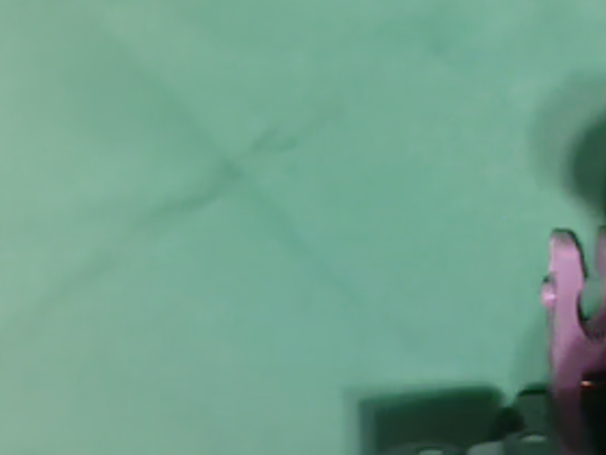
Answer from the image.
Would you say the spot at [258, 297] sits under 6 in away from the camera? (Y/N)
N
What's the z-distance of the spot at [377, 167] from the camera? Use a full sentence.
The distance between the lens and the spot at [377, 167] is 8.3 in.
From this vantage point, how far off is the spot at [319, 228]? Use a full sentence.
By my estimate, the spot at [319, 228] is 8.4 in from the camera.
Depth reading at the spot at [392, 310]? Use a full sentence.
From the lens, the spot at [392, 310] is about 8.4 in away.
Distance between the spot at [319, 228] and the spot at [416, 304] please
Use a full sentence.
Between the spot at [319, 228] and the spot at [416, 304], the distance is 1.1 in.
